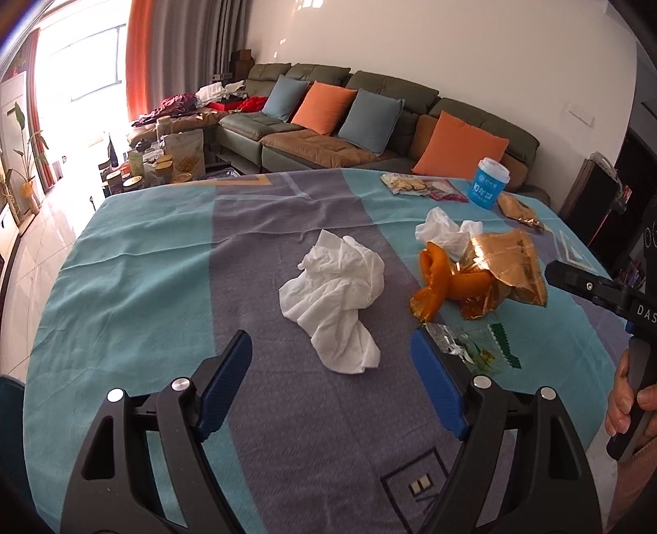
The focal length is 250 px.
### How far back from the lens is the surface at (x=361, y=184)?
Approximately 0.334 m.

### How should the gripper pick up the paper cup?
Grip it gently around its sides and keep it upright, so it isn't crushed or spilled.

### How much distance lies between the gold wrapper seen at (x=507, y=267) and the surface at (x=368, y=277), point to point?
I get 0.121 m.

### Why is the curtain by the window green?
The curtains by the window are actually orange and grey, not green.

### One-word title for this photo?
Clutter

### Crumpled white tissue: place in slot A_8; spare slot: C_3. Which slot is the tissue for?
Slot A_8

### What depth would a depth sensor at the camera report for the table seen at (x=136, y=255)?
Approximately 0.181 m.

